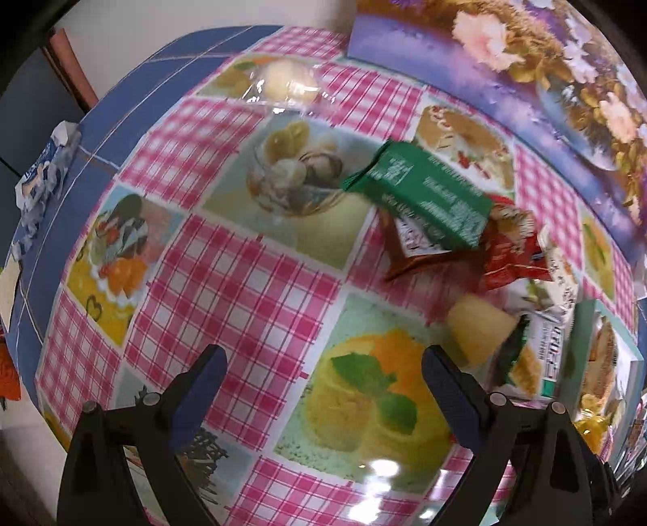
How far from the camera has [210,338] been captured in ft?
0.473

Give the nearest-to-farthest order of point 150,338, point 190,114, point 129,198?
point 150,338, point 129,198, point 190,114

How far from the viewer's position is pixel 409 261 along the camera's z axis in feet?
0.445

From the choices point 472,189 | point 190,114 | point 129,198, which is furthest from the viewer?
point 190,114

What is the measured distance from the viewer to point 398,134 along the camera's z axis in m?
0.188

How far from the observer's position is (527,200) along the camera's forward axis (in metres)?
0.178

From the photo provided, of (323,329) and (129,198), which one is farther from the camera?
(129,198)

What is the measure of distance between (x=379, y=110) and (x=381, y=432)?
269mm

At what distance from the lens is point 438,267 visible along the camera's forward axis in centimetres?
15.9

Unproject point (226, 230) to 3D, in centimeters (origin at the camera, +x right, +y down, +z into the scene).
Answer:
(-6.7, -3.3, 16.2)

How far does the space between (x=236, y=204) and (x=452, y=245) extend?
14.6 centimetres

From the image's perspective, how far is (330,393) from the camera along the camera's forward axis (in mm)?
138

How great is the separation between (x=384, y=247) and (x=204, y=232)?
126 millimetres

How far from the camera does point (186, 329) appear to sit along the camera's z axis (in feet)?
0.476

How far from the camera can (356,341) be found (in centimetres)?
14.6

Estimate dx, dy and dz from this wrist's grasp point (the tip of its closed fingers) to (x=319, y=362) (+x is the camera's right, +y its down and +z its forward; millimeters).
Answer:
(-2, 16, 12)

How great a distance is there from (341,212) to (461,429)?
146 mm

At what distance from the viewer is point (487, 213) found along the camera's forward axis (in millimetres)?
114

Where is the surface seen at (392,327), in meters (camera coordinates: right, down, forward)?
(0.043, 0.031, 0.149)

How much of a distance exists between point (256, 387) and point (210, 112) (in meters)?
0.256

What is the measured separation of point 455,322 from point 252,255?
13.7 centimetres

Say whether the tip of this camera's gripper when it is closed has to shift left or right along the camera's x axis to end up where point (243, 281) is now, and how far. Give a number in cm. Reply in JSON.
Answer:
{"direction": "left", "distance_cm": 5.0}

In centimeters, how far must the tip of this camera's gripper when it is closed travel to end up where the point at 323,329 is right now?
1.7

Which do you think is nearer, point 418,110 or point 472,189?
point 472,189

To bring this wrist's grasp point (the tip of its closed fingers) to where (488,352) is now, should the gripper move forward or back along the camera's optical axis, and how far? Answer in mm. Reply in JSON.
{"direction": "back", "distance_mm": 21}

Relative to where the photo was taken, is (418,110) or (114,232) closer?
(114,232)

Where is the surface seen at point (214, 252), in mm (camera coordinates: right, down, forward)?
(-74, -17, 158)
